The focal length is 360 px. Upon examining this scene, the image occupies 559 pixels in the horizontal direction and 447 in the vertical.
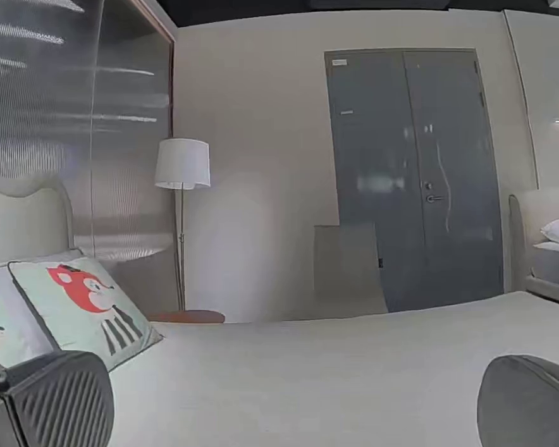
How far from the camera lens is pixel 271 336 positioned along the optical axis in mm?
1203

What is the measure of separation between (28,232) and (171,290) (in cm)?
159.5

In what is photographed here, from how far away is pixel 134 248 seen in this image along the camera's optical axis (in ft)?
7.417

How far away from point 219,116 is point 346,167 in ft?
3.840

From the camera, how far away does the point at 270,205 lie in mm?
2924

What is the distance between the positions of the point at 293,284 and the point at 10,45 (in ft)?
8.207

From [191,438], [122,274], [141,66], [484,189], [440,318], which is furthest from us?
[484,189]

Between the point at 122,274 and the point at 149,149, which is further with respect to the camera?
the point at 149,149

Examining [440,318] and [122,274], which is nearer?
[440,318]

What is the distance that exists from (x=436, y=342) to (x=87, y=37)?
2247 millimetres

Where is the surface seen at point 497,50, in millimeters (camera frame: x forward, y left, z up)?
(2741, -2082, 1627)

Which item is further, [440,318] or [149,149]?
[149,149]

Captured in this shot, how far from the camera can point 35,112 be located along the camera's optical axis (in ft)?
4.357

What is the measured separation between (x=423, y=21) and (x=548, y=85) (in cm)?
141.7

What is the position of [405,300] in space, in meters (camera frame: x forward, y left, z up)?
(2.877, -1.047, -0.666)

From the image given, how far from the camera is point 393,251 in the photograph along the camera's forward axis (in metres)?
2.877

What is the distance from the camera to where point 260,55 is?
2939 mm

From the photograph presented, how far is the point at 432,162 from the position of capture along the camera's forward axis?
2.836 meters

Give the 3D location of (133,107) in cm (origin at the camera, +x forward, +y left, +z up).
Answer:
(232.3, 104.0, 79.6)

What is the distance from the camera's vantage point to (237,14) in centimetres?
296.0

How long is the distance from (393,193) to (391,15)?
1.666 metres

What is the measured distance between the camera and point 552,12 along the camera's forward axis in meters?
2.665

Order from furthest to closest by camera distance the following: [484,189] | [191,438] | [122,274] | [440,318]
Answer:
[484,189]
[122,274]
[440,318]
[191,438]
